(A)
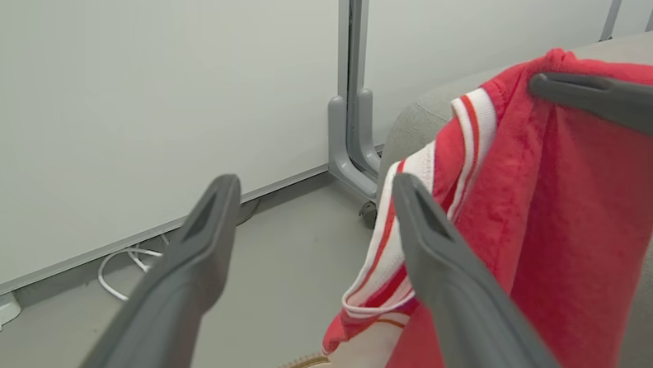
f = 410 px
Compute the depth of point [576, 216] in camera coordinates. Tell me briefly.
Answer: 16.6 cm.
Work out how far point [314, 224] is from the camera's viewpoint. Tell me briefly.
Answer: Its depth is about 88.4 cm.
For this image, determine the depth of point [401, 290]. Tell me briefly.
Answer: It's 19.2 cm away.
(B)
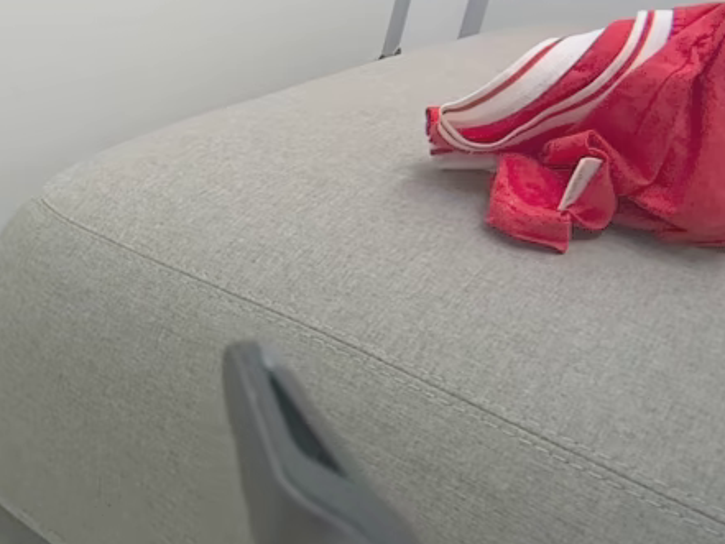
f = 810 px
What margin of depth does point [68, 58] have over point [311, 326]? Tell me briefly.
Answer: By about 42.7 cm.
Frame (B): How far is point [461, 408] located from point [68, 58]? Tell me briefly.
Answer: Estimated: 63.7 cm.
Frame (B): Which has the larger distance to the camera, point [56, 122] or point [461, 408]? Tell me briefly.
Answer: It would be point [56, 122].
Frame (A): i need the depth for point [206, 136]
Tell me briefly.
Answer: Depth: 72.9 cm.
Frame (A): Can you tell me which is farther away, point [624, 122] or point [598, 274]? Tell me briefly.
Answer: That's point [598, 274].
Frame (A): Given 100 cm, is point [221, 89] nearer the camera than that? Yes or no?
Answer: Yes.
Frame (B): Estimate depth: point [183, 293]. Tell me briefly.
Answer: 41.3 cm from the camera.
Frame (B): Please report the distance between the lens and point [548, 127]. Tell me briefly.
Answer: I'd estimate 47.1 cm.
